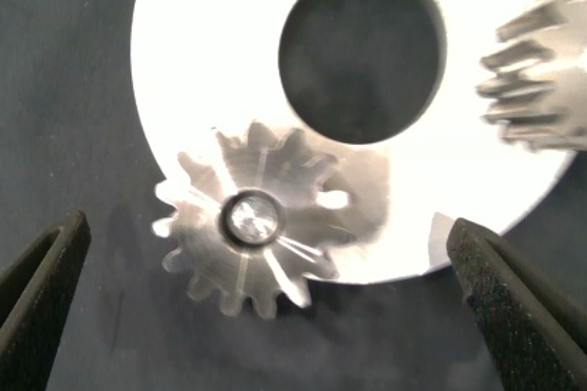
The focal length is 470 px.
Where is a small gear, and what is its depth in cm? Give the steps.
Pixel: (254, 228)
Opposite edges: (180, 244), (347, 195)
Size in pixels = sqrt((347 - 180)^2 + (244 - 195)^2) = 174 px
Real size ≈ 4.2 cm
Distance from the camera = focal length * real size / size in pixels = 470 * 4.2 / 174 = 11.3 cm
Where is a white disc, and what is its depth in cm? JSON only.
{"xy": [441, 174], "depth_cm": 14.4}
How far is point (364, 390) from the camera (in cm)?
16.4
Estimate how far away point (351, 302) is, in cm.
15.8
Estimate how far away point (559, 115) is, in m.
0.12
